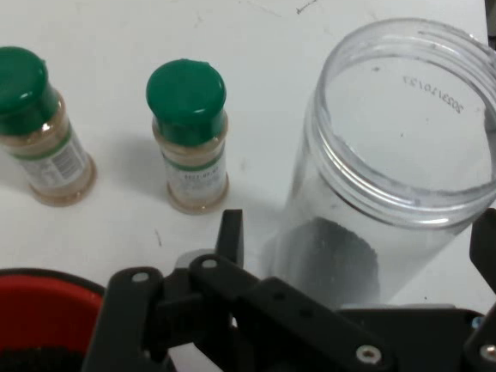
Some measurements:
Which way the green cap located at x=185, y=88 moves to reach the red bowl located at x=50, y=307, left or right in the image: left.
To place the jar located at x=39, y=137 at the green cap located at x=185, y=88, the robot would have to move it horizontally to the right in the image.
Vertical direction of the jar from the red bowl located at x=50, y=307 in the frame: up
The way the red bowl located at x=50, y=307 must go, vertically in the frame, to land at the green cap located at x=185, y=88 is up.
